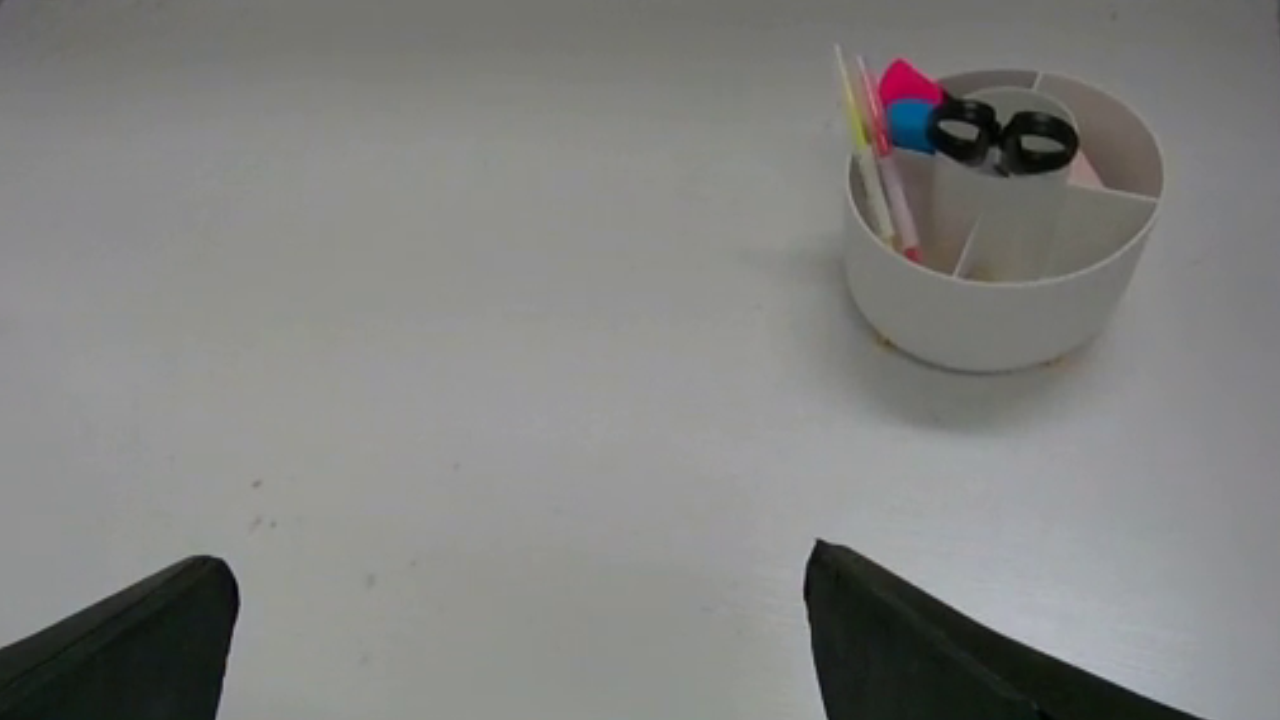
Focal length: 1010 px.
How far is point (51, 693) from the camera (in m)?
0.10
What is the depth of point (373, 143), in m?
0.76
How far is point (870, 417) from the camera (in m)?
0.55
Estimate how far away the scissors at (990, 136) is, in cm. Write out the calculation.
Real size ≈ 6.5 cm
Edges: (930, 126), (1074, 152)
Size in the image = √((1074 - 930)² + (152 - 126)²) = 146 px
Depth = focal length · real size / size in the image = 1010 · 6.5 / 146 = 45.0 cm
